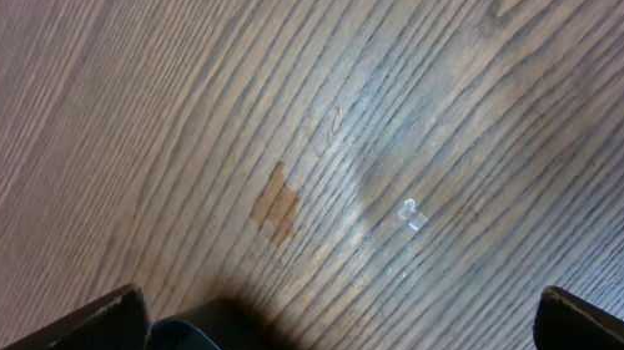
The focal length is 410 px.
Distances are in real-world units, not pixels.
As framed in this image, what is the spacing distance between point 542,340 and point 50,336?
9.8 cm

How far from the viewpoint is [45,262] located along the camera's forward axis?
12.22 inches

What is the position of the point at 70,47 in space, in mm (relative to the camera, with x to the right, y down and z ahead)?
(-162, -86, 278)

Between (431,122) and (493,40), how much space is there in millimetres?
49

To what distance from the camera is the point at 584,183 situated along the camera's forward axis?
0.181 metres

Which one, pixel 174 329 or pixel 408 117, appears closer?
pixel 408 117

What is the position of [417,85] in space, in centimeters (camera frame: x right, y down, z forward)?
(5.4, -4.6, 20.2)

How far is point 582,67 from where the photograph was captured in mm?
175

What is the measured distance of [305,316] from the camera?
241 millimetres

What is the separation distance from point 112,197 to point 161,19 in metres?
0.122

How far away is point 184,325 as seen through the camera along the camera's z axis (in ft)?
0.734

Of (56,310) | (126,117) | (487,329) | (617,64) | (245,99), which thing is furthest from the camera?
(56,310)

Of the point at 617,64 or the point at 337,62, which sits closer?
the point at 617,64

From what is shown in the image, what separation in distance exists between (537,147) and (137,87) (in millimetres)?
235

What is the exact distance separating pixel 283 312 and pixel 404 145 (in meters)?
0.123

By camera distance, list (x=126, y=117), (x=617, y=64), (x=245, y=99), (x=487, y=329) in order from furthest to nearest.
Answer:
1. (x=126, y=117)
2. (x=245, y=99)
3. (x=487, y=329)
4. (x=617, y=64)

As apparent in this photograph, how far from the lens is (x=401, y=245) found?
0.707ft

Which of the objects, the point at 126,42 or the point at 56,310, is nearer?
the point at 126,42

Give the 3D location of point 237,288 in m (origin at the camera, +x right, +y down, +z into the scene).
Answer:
(-0.045, 0.070, 0.255)

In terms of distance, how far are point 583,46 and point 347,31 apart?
0.113 meters

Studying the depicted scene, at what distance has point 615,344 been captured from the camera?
0.066m

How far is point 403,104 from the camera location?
206 mm

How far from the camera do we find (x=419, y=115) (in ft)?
0.668
